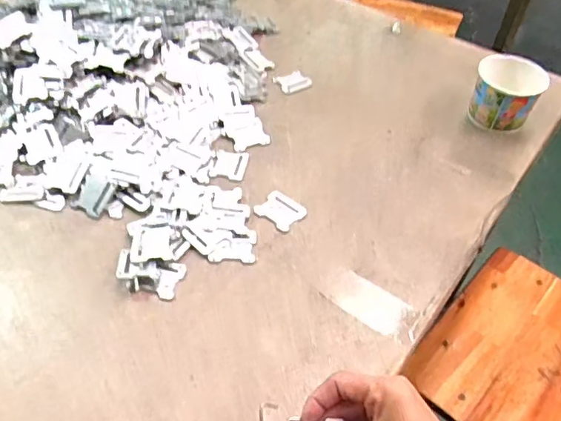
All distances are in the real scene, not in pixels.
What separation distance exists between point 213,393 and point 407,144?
43.1 cm

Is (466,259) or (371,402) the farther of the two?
(466,259)

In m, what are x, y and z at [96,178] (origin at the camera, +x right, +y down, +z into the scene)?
(-0.222, -0.039, 0.609)

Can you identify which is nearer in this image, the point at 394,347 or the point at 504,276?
the point at 394,347

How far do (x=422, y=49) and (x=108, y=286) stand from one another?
0.662 m

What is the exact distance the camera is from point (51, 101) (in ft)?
2.166

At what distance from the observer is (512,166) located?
2.205 ft

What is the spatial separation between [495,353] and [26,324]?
1.864 ft

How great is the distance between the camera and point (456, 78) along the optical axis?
80.6 centimetres

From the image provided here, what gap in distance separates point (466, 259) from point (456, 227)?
4.6cm

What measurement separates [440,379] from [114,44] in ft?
2.042

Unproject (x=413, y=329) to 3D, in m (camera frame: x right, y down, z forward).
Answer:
(0.135, 0.120, 0.508)

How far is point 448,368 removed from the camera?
655 mm

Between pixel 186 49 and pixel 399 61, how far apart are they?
1.181 ft

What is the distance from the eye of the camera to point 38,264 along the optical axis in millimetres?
545

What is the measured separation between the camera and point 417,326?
512 mm

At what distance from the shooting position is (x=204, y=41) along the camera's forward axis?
801mm

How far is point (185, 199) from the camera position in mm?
603

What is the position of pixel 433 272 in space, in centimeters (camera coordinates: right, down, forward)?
(16.9, 6.8, 55.3)

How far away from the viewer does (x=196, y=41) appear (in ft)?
2.590

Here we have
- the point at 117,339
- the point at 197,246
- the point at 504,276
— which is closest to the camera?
the point at 117,339

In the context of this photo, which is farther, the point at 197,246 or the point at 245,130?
the point at 245,130

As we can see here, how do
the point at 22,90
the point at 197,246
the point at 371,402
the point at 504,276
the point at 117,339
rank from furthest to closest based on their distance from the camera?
1. the point at 504,276
2. the point at 22,90
3. the point at 197,246
4. the point at 117,339
5. the point at 371,402
